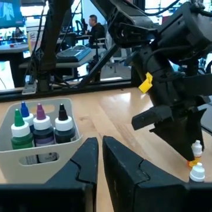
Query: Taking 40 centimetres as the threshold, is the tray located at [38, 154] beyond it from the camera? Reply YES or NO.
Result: NO
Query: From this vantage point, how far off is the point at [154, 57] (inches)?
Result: The depth is 12.9 inches.
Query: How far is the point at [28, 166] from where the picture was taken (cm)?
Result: About 26.4 centimetres.
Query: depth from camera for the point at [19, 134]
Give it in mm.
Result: 269 millimetres or so.
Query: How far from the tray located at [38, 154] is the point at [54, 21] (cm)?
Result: I get 41.7 centimetres.
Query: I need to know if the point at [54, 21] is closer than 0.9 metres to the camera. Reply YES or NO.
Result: YES
